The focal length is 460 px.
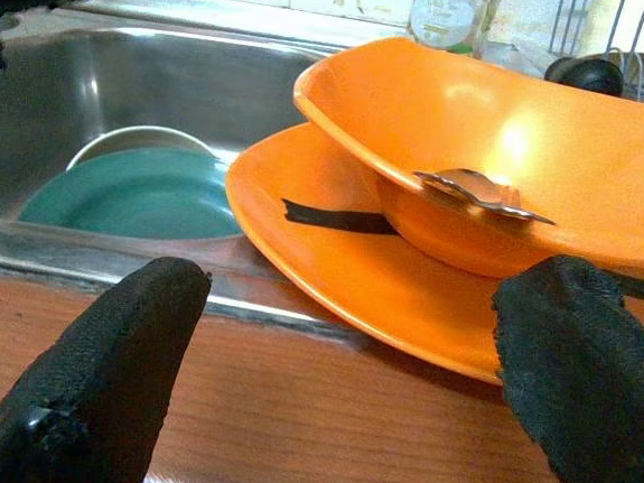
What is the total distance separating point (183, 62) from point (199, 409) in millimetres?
472

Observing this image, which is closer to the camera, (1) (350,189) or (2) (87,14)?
(1) (350,189)

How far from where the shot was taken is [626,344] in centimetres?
6.6

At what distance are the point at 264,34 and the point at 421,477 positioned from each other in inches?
20.53

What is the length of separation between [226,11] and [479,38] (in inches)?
12.17

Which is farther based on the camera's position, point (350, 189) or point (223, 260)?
point (350, 189)

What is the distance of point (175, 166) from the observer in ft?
1.41

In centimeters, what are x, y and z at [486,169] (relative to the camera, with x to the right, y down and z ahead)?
(9.5, -4.2, 26.2)

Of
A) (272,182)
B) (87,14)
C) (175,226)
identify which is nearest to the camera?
(272,182)

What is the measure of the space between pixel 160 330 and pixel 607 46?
1.597ft

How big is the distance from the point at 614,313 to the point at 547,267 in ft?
0.06

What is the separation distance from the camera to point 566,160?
0.25 metres

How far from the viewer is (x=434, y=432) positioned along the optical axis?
144 millimetres

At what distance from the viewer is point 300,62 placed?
48.7cm

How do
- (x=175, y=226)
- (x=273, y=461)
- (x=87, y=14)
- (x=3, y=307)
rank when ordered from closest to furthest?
1. (x=273, y=461)
2. (x=3, y=307)
3. (x=175, y=226)
4. (x=87, y=14)

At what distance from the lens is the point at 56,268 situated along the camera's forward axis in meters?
0.18

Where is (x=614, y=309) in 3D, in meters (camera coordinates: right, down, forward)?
(0.047, 0.011, 0.073)

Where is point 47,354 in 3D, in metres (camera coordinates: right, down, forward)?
(-0.040, 0.016, 0.065)

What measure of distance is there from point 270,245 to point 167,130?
0.32 m

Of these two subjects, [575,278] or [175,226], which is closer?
[575,278]

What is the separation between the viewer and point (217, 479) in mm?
126

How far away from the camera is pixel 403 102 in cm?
25.8

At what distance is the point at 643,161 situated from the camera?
0.22 m
